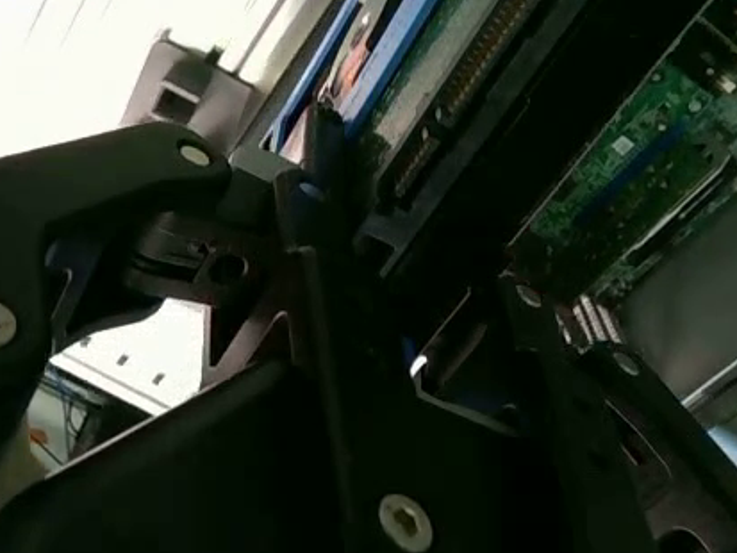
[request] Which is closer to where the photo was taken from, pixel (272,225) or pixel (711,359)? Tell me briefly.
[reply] Pixel (272,225).
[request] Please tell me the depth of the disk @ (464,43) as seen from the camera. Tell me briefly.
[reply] Maybe 11.8 centimeters.
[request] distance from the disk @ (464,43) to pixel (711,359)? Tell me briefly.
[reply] Close to 43.3 centimeters.
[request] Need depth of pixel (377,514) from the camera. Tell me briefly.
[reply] Its depth is about 6.9 centimeters.
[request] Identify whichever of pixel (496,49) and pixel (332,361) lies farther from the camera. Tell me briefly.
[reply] That would be pixel (496,49).
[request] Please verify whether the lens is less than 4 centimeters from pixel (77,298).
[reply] no
